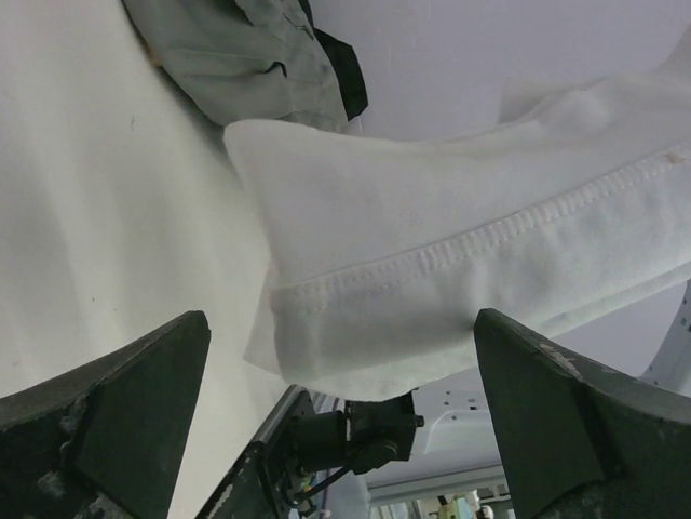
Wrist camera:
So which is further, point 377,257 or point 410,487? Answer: Point 410,487 is farther.
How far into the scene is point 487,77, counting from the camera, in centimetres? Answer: It's 77.9 cm away.
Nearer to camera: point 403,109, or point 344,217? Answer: Point 344,217 is the nearer one.
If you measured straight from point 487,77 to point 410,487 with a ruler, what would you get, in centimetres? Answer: Approximately 77.0 cm.
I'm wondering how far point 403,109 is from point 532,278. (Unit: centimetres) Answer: Around 70.1 cm, point to point.
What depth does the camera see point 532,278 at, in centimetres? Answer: Roughly 15.2 cm from the viewpoint.
